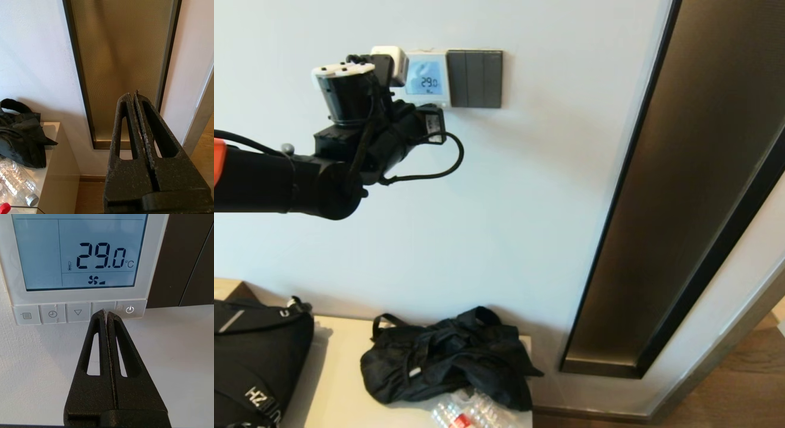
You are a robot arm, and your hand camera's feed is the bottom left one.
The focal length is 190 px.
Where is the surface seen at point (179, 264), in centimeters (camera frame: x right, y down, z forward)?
(4.6, -3.7, 13.0)

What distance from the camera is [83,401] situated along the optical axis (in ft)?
0.232

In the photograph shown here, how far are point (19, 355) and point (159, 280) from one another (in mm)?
127

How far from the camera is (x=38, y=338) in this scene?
154 millimetres

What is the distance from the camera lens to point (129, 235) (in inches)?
4.09

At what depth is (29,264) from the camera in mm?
99

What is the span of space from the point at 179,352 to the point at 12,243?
18.2cm

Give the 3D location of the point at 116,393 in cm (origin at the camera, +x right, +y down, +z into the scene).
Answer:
(0.3, 2.8, 7.4)

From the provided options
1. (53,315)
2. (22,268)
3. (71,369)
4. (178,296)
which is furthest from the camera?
(71,369)

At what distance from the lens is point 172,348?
0.200m

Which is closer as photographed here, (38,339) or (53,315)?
(53,315)

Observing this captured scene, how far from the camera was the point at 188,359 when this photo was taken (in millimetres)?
218

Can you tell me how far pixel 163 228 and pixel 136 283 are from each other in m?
0.033

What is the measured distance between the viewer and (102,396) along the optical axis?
73 millimetres

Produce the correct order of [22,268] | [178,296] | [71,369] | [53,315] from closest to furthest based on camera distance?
[22,268] < [53,315] < [178,296] < [71,369]

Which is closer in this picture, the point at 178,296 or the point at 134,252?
the point at 134,252

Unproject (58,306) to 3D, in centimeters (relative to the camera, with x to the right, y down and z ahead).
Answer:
(-3.0, -0.9, 11.9)

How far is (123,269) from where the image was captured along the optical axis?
11.5 cm

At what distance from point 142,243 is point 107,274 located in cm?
2.5

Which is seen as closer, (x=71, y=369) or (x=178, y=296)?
(x=178, y=296)

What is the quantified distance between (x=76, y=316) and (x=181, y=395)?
8.23 inches

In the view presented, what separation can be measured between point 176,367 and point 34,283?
0.181 metres

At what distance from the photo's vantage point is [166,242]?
0.118 metres
